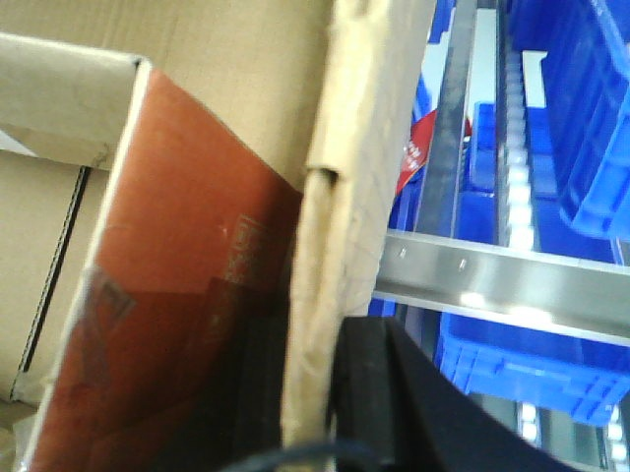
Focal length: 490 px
Compared with the steel rail located at (492, 270), is the point at (217, 391) closer to the camera? (yes/no)
Yes.

Camera distance of the point at (564, 191)?
Approx. 21.1 in.

Seen from the camera, which is farther off, the point at (122, 305) or the point at (428, 18)?
The point at (428, 18).

depth from camera for the point at (14, 120)
Approx. 6.3 in.

distance camera the point at (590, 268)
Approx. 17.3 in.

Please tell me the depth of the point at (469, 288) as seen from the camera.
Approx. 18.9 in.

Say how far the steel rail located at (492, 270) is from the point at (564, 191).
Approx. 5.8 in.

